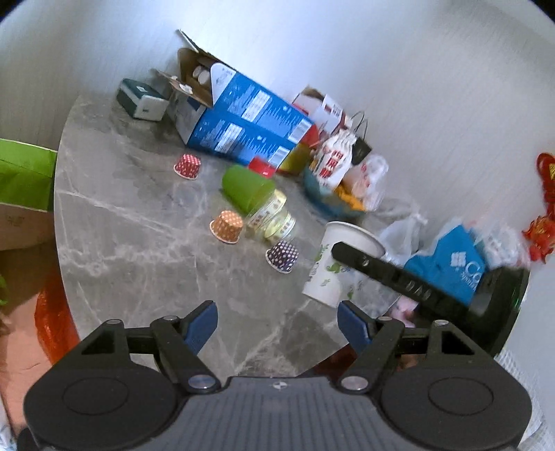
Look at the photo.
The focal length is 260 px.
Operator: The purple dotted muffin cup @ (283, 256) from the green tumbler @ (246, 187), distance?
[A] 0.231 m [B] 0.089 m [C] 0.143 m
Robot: C
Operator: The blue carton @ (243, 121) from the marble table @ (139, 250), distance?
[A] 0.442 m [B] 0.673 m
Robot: A
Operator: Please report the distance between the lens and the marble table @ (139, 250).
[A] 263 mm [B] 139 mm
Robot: A
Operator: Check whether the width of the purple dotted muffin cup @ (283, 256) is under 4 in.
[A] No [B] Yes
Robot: B
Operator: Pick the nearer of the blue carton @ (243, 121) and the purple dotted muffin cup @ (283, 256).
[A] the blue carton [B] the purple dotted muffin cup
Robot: B
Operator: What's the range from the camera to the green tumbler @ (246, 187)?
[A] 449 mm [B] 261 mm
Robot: A
